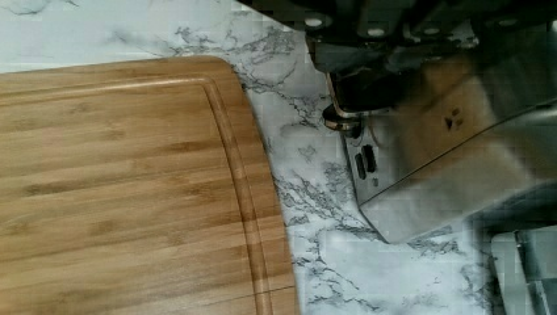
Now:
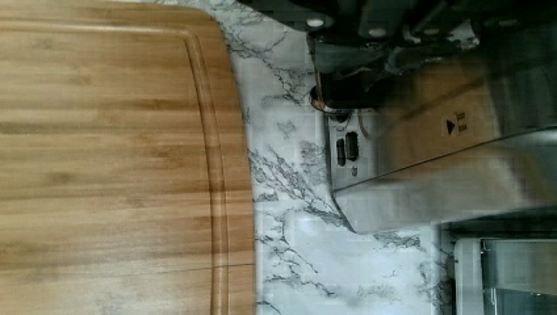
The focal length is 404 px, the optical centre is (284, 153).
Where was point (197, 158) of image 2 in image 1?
[227, 191]
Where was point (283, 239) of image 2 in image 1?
[319, 259]
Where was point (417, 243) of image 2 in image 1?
[455, 247]
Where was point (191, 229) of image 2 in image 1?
[229, 258]
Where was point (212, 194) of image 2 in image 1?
[244, 223]
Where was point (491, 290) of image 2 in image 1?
[536, 283]
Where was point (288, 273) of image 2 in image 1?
[329, 293]
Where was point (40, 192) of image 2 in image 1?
[89, 241]
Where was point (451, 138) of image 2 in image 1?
[451, 133]
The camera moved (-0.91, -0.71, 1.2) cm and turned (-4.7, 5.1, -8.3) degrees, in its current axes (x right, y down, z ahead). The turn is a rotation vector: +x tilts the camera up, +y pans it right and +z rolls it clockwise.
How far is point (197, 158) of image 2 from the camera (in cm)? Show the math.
In image 1: (227, 191)
Lens distortion: small
Corrected for the turn = (227, 191) rotated by (4.7, -5.1, 8.3) degrees = (188, 147)
Shift in y = 147 - 158 = -11 px
Pixels from centre = 147 - 153 = -6 px
Depth = (focal length × move down - pixels from centre × move ahead) / shift = (404 × (-0.71) - (-6) × 1.2) / (-11) = (-286.84 - (-7.2)) / (-11) = -279.64 / (-11) = 25.4 cm
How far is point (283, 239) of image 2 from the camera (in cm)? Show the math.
In image 1: (319, 259)
Lens distortion: small
Corrected for the turn = (319, 259) rotated by (4.7, -5.1, 8.3) degrees = (270, 225)
Shift in y = 225 - 239 = -14 px
Pixels from centre = 225 - 153 = 72 px
Depth = (focal length × move down - pixels from centre × move ahead) / shift = (404 × (-0.71) - 72 × 1.2) / (-14) = (-286.84 - 86.4) / (-14) = -373.24 / (-14) = 26.7 cm
